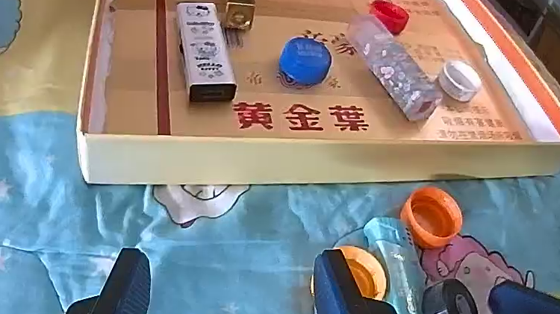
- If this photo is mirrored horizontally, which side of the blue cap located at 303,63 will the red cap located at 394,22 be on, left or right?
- left
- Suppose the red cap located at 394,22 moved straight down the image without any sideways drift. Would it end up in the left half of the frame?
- no
